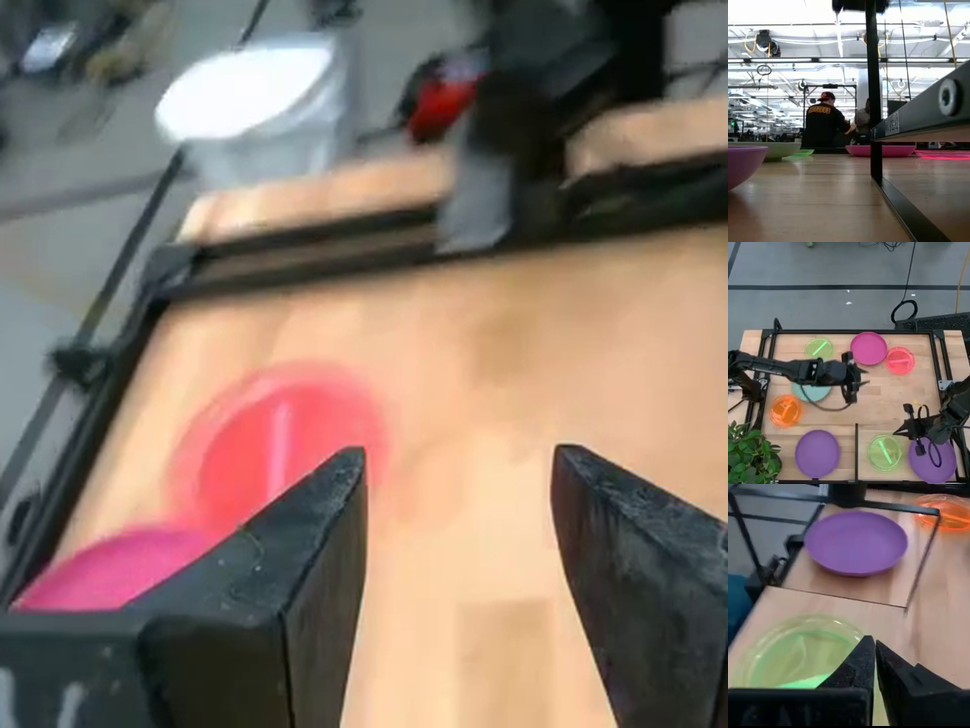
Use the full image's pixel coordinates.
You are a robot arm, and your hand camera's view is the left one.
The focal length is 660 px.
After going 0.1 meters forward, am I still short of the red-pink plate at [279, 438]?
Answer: Yes
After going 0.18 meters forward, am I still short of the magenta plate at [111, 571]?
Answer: Yes
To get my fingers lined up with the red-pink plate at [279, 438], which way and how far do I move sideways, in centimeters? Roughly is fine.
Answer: Left: 10 centimeters
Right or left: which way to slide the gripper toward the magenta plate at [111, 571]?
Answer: Left
